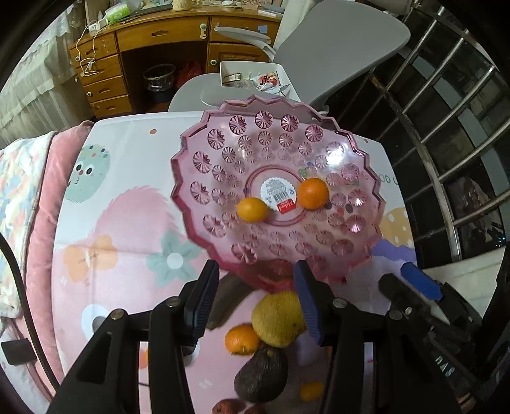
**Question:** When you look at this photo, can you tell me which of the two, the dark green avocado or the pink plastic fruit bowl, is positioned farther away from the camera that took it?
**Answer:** the pink plastic fruit bowl

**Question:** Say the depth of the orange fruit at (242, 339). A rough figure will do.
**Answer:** 0.18 meters

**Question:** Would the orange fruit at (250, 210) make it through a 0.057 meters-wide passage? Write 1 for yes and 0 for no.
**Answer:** 1

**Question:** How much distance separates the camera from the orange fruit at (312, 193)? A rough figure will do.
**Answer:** 0.24 meters

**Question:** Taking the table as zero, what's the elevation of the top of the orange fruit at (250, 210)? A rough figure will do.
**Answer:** 0.03 meters

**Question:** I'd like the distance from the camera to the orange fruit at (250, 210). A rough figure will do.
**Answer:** 0.23 meters

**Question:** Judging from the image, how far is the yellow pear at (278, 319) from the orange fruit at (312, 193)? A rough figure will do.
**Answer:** 0.15 meters

